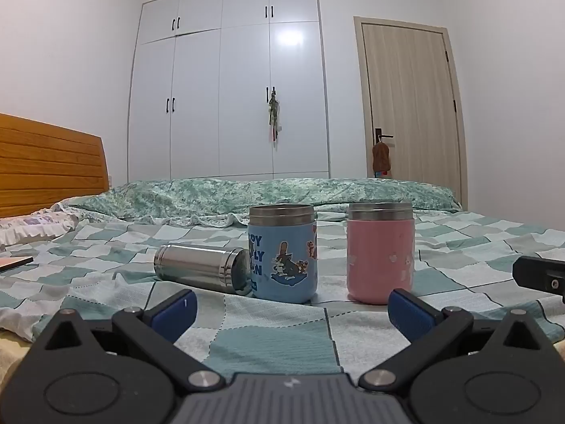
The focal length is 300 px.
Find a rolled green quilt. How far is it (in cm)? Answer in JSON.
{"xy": [254, 194], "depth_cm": 124.7}
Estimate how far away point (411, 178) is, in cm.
236.4
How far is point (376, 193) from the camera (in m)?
1.169
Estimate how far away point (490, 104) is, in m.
1.910
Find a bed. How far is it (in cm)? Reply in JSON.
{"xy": [93, 283], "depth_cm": 34.8}
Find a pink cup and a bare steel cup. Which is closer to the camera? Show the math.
Pink cup: pixel (380, 253), depth ≈ 32.1 cm
Bare steel cup: pixel (200, 267), depth ≈ 39.0 cm
Compare the depths: 32.1 < 39.0
Closer to the camera: pink cup
